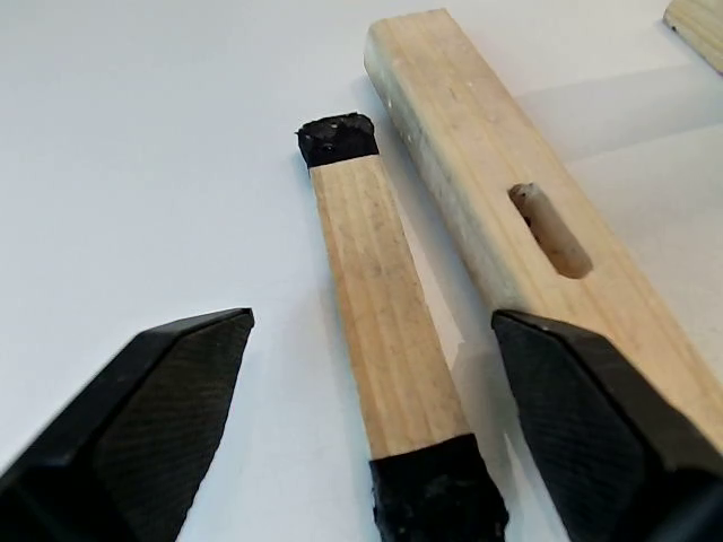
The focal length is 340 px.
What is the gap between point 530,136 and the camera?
4.76 inches

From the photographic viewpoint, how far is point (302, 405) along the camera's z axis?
4.08 inches

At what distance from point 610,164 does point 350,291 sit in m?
0.124

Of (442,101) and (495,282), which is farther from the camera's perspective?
(442,101)

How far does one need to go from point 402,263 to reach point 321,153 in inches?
2.27

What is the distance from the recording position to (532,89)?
16.3cm

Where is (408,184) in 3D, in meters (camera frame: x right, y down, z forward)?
(0.017, -0.047, 0.143)

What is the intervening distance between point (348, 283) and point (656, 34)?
0.230 metres

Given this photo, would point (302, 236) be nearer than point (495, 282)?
No

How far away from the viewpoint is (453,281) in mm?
123

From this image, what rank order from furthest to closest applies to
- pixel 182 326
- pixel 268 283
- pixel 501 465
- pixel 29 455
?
1. pixel 268 283
2. pixel 501 465
3. pixel 182 326
4. pixel 29 455

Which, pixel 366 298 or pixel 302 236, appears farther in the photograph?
pixel 302 236

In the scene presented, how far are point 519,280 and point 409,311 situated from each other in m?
0.032

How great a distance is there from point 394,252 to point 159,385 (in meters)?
0.074

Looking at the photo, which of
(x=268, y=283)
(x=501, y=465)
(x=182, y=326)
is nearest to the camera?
(x=182, y=326)

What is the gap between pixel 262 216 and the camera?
0.134m

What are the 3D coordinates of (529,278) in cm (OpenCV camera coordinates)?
(4.5, -0.5, 9.7)

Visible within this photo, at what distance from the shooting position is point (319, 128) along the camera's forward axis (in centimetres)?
13.7

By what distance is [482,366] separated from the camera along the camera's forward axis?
11.0cm

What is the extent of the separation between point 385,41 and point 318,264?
104 millimetres

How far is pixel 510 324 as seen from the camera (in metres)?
0.081

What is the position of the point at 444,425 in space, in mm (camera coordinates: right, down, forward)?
(19, 33, 87)

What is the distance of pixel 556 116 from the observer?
15.5cm
